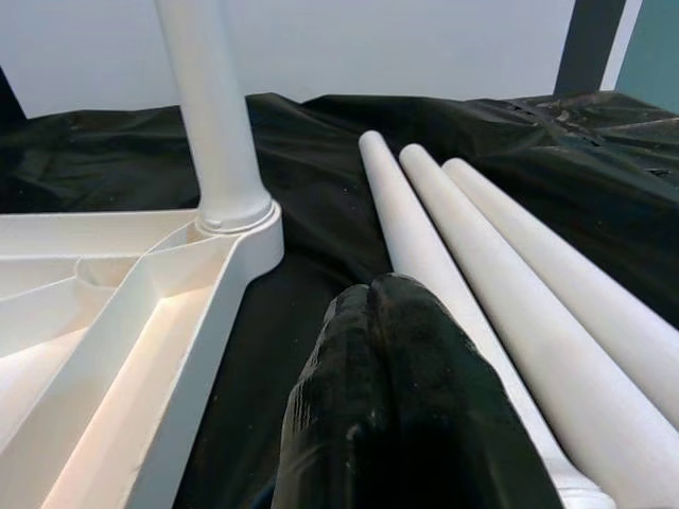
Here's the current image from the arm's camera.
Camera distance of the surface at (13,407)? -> Approximately 196 mm
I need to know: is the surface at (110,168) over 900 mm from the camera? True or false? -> False
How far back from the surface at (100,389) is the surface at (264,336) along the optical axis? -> Approximately 40 mm
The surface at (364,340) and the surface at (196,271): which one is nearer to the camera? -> The surface at (364,340)
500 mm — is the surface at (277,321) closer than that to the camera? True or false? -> True
